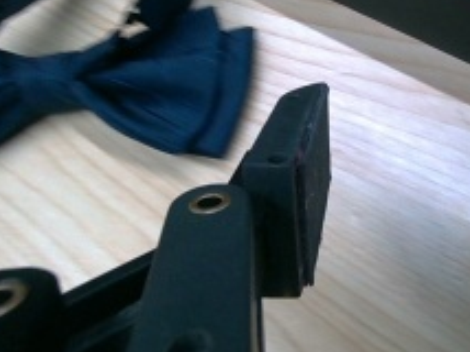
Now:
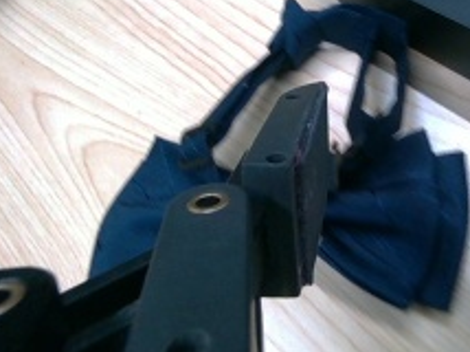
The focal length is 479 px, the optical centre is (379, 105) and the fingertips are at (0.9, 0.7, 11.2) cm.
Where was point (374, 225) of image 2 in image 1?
[156, 89]
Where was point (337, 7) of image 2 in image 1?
out of view
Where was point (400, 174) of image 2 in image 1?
[185, 46]
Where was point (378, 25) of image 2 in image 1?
out of view
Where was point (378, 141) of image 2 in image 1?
[168, 20]
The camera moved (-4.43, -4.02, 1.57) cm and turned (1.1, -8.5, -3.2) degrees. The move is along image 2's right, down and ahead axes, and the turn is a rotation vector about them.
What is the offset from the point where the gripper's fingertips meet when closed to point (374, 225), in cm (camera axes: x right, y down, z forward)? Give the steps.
Match in image 1: (156, 89)
Lens distortion: small
Corrected for the turn = (156, 89) rotated by (-1.1, 8.5, 3.2) degrees = (238, 89)
Parallax in x = 238 − 374 = -136 px
Pixels from centre = 238 − 379 = -141 px
Depth = (focal length × move right − pixels from centre × move ahead) ÷ parallax = (479 × (-4.43) − (-141) × 1.57) ÷ (-136) = (-2121.97 − (-221.37)) ÷ (-136) = -1900.6 ÷ (-136) = 14.0 cm
Right of the camera = (x − centre x) × depth ÷ focal length = (374 − 379) × 14.0 ÷ 479 = -0.1 cm
Down from the camera = (y − centre y) × depth ÷ focal length = (225 − 105) × 14.0 ÷ 479 = 3.5 cm
From the fingertips = (right, down, depth) − fingertips = (-0.1, 3.5, 14.0) − (0.9, 0.7, 11.2) = (-1.0, 2.8, 2.8) cm
Between the fingers? no
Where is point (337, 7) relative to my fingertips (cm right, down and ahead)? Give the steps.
Match in image 1: out of view, so can't triangulate
Depth ≈ 18.1 cm
Right of the camera = (x − centre x) × depth ÷ focal length = (337 − 379) × 18.1 ÷ 479 = -1.6 cm
Down from the camera = (y − centre y) × depth ÷ focal length = (7 − 105) × 18.1 ÷ 479 = -3.7 cm
From the fingertips = (right, down, depth) − fingertips = (-1.6, -3.7, 18.1) − (0.9, 0.7, 11.2) = (-2.5, -4.4, 6.9) cm
Between the fingers? no
